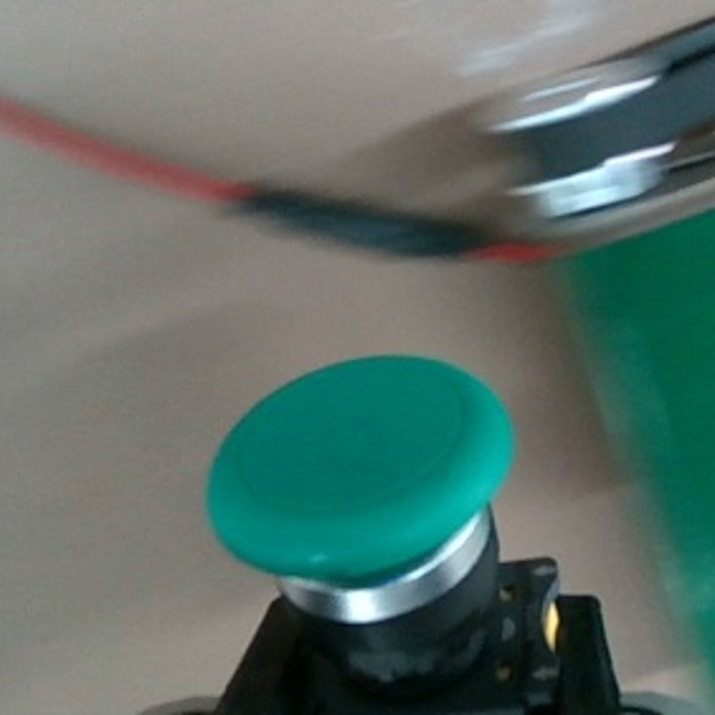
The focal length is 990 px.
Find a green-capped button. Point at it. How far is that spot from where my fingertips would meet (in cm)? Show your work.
Where the fingertips would meet: at (435, 651), depth ~ 16.4 cm
Green-capped button: at (373, 457), depth ~ 11.6 cm
Ahead = object depth - fingertip depth = 11.6 - 16.4 = -4.8 cm
Right of the fingertips ~ -0.4 cm
Down from the fingertips ~ -4.1 cm
Total distance = sqrt(ahead**2 + right**2 + down**2) = sqrt((-4.8)**2 + (-0.4)**2 + (-4.1)**2) = 6.3 cm
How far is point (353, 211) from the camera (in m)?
0.24
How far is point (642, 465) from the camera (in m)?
0.21
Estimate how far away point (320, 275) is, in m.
0.25
